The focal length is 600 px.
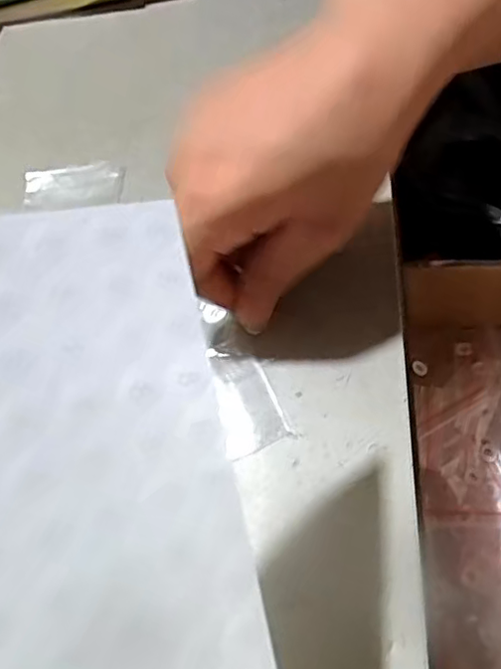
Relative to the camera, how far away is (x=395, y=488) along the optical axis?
0.725 ft

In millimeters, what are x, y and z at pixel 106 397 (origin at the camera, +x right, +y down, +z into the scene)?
(-29, 13, 145)

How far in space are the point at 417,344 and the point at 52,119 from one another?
25.7 centimetres

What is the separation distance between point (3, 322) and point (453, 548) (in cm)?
26.6

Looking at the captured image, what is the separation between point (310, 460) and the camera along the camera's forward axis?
0.772 feet

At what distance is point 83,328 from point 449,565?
0.831 ft

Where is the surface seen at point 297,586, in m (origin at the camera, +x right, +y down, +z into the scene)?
(0.019, 0.084, 0.213)

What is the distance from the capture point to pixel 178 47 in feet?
1.265

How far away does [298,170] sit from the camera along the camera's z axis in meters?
0.196

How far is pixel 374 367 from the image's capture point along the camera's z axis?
0.245 metres

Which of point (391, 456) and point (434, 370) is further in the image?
point (434, 370)

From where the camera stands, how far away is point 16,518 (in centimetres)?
13.6

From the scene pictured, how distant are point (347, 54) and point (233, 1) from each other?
252 millimetres

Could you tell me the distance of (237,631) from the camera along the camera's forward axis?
5.87 inches

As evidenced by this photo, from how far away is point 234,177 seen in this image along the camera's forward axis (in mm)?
196

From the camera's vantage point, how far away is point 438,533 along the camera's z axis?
0.321 meters

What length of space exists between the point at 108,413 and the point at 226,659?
62 millimetres

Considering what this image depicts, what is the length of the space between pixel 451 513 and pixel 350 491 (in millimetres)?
129

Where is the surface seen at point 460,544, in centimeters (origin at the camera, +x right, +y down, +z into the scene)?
(11.5, 11.2, 31.7)
